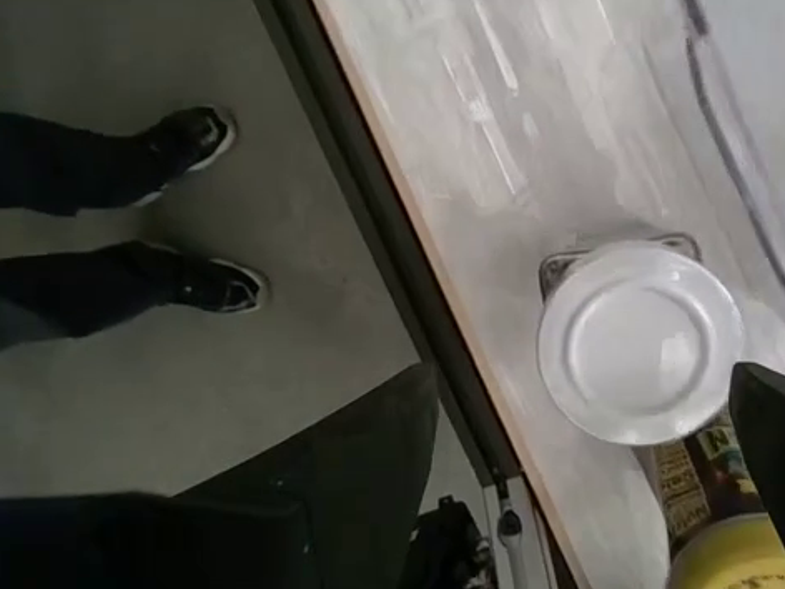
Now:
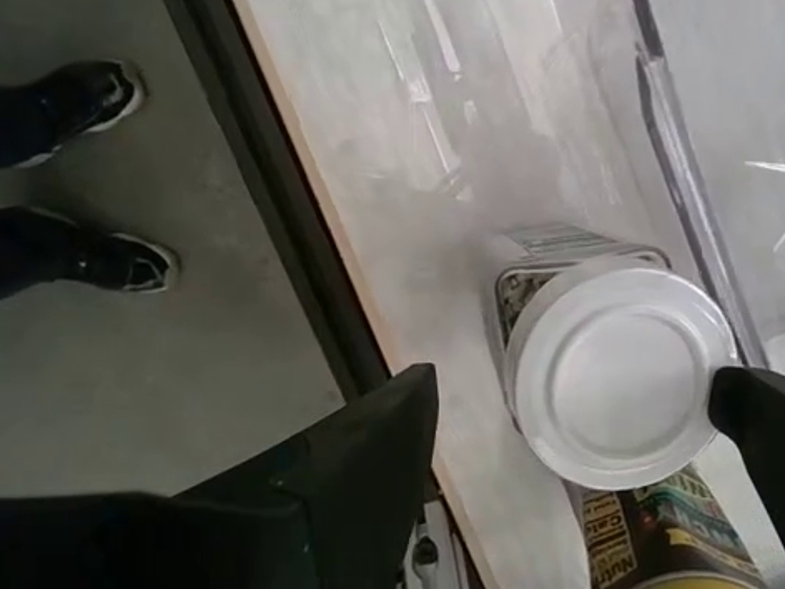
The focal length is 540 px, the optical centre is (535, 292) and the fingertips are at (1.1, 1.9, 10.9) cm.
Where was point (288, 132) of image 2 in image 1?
[379, 149]
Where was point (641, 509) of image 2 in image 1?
[712, 466]
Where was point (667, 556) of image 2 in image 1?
[738, 502]
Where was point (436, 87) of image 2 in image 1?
[496, 104]
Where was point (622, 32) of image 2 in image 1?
[675, 33]
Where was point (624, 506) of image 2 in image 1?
[696, 465]
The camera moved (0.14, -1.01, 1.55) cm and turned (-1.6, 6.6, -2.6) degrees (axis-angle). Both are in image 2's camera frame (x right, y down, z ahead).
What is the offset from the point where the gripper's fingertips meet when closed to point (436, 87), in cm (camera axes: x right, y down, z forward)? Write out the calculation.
Match in image 1: (496, 104)
Lens distortion: small
Without the rotation = (496, 104) rotated by (1.6, -6.6, 2.6) degrees = (441, 81)
Disparity in y = 81 - 87 = -6 px, too small to triangulate
Depth ~ 20.6 cm
Right of the camera = (x - centre x) * depth / focal length = (436 - 535) * 20.6 / 540 = -3.8 cm
Down from the camera = (y - centre y) * depth / focal length = (87 - 292) * 20.6 / 540 = -7.8 cm
Offset = (right, down, depth) - fingertips = (-3.8, -7.8, 20.6) - (1.1, 1.9, 10.9) = (-4.9, -9.7, 9.7) cm
Would closing now pinch that exact spot? no
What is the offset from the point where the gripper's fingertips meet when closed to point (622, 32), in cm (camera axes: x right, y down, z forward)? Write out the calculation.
Match in image 1: (675, 33)
Lens distortion: small
Without the rotation = (675, 33) rotated by (1.6, -6.6, 2.6) degrees = (623, 26)
Disparity in y = 26 - 32 = -6 px, too small to triangulate
Depth ~ 20.1 cm
Right of the camera = (x - centre x) * depth / focal length = (622 - 535) * 20.1 / 540 = 3.2 cm
Down from the camera = (y - centre y) * depth / focal length = (32 - 292) * 20.1 / 540 = -9.7 cm
Offset = (right, down, depth) - fingertips = (3.2, -9.7, 20.1) - (1.1, 1.9, 10.9) = (2.1, -11.6, 9.2) cm
Would closing now pinch that exact spot? no
